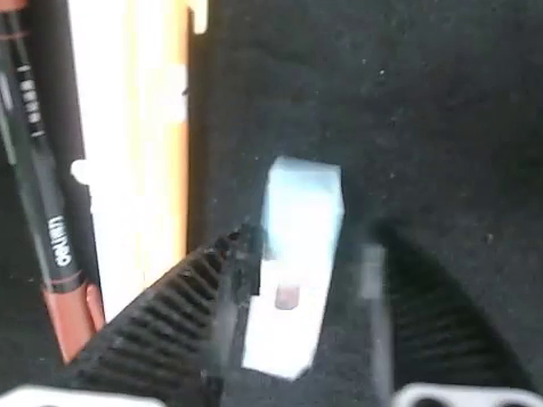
please estimate depth for point (213,133)
Tell me briefly.
Answer: 12.4cm from the camera.
Can the camera see the marker right now?
Answer: Yes.
Depth to point (187,120), please. Tell me briefly.
Answer: Around 12.3cm.
